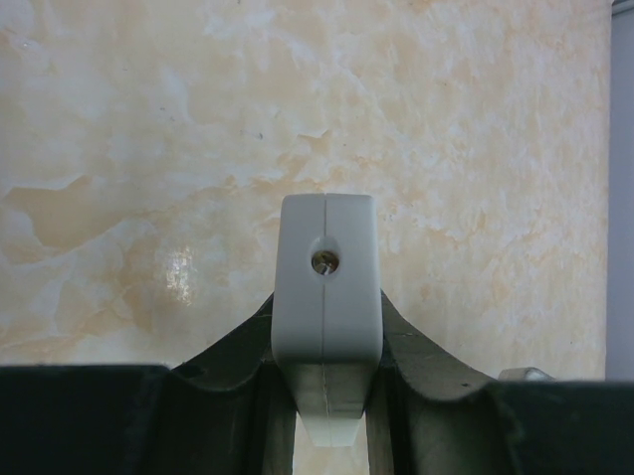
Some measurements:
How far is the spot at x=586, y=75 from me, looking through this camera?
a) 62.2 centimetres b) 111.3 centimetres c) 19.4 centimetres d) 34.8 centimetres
a)
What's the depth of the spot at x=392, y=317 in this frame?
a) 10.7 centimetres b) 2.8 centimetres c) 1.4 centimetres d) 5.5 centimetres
a)
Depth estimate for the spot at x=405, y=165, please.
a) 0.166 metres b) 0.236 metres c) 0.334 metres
c)
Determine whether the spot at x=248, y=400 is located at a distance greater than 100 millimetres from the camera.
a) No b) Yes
a)
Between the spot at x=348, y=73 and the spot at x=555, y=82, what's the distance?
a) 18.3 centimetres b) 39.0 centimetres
b)
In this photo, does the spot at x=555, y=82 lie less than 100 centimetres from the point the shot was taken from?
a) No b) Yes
b)
